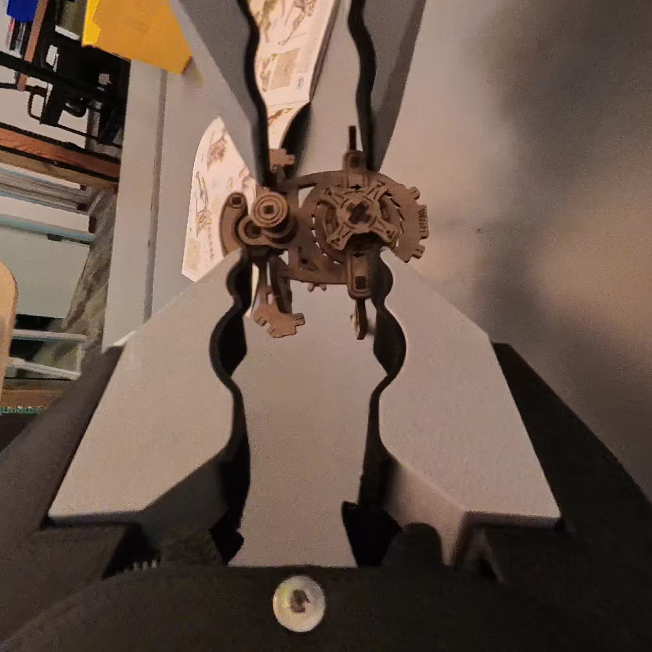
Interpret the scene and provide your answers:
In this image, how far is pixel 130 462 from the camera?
7.1cm

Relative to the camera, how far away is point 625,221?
0.141 m

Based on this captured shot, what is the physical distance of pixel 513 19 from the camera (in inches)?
6.94

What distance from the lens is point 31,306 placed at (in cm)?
417.0

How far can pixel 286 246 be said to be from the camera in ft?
0.498

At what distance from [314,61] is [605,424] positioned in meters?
0.262

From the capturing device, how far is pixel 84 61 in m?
2.094

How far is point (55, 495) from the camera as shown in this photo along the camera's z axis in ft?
0.219

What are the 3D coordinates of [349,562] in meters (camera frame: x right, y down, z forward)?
(0.010, 0.106, 0.213)

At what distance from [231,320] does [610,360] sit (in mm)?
116

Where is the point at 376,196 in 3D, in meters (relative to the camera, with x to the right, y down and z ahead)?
(0.017, -0.045, 0.149)

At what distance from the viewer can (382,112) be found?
0.473ft

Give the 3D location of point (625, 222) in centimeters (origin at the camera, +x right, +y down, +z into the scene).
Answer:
(9.4, -3.4, 14.1)

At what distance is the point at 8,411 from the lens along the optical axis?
31.8 cm
